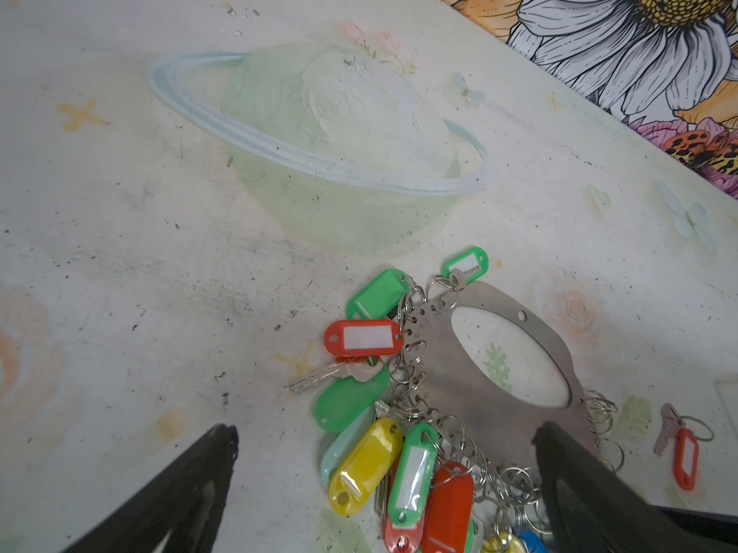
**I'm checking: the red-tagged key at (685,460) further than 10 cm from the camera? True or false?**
True

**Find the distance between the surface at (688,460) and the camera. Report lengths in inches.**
~10.0 in

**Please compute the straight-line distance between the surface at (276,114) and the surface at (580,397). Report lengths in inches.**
~12.3 in

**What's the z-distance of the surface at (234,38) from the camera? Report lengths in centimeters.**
~24.1 cm

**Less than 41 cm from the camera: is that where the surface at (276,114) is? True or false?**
True

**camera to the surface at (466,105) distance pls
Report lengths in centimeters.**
~31.5 cm

